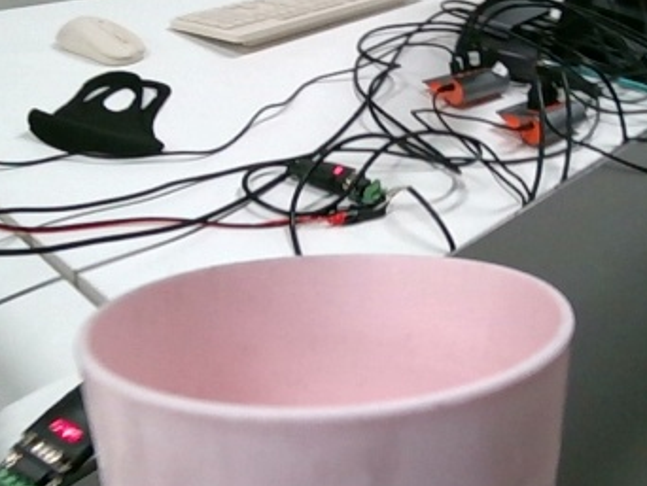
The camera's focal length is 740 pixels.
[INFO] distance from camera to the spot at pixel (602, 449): 432 millimeters
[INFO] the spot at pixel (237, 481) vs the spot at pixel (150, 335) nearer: the spot at pixel (237, 481)
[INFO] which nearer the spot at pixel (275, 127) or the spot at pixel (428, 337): the spot at pixel (428, 337)
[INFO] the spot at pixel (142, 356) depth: 119 millimeters
